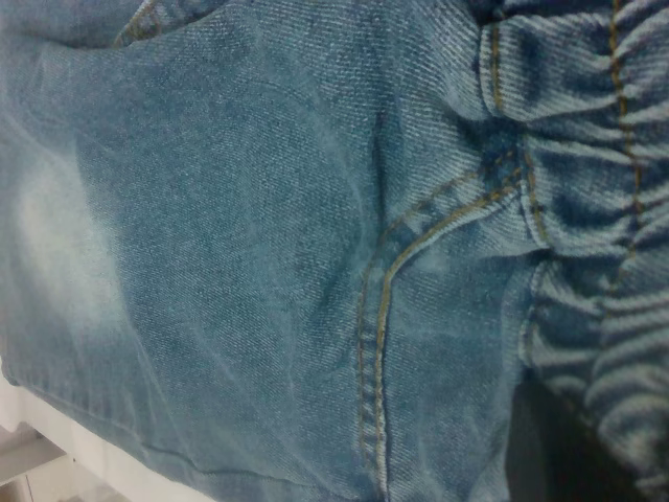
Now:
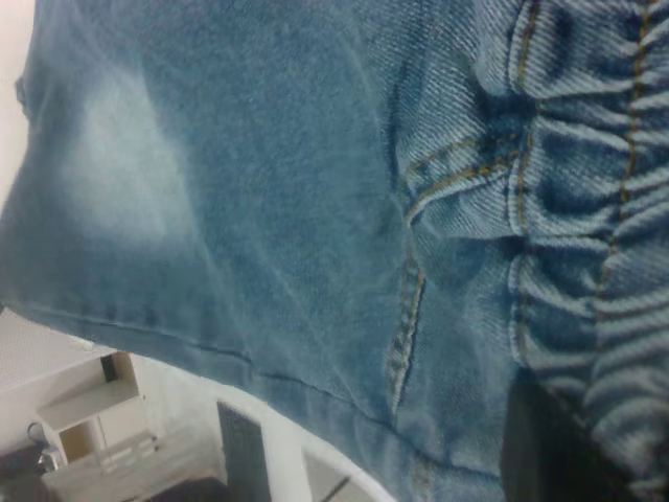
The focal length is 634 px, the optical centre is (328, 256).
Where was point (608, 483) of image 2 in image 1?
on the gripper
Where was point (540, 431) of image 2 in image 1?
on the gripper
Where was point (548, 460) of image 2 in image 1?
on the gripper
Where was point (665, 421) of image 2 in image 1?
on the gripper
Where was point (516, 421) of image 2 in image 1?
on the gripper
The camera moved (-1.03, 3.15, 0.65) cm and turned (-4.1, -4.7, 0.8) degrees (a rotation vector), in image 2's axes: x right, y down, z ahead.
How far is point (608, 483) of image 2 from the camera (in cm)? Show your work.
Same point in image 1: it moves with the camera, so can't triangulate
Depth by eye: about 8.8 cm
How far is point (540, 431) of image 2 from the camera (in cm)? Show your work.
Same point in image 1: it moves with the camera, so can't triangulate
Depth by eye: about 10.3 cm
